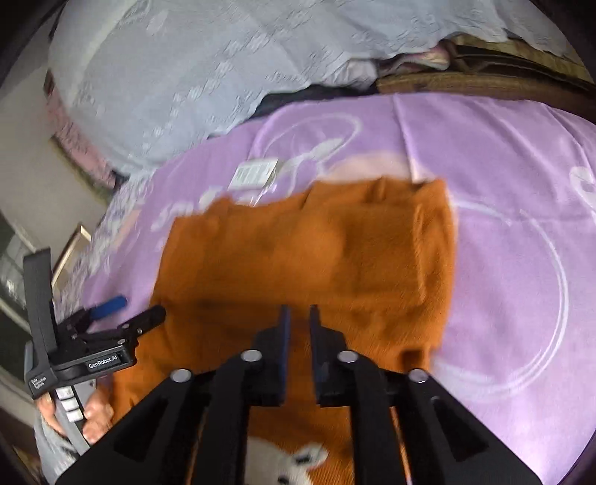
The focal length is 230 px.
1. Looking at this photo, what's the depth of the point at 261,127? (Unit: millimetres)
403 millimetres
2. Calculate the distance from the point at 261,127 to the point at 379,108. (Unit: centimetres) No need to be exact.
24 centimetres
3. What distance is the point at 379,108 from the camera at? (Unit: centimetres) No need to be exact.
25 centimetres
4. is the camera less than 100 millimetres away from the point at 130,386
No
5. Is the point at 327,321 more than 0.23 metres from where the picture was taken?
No
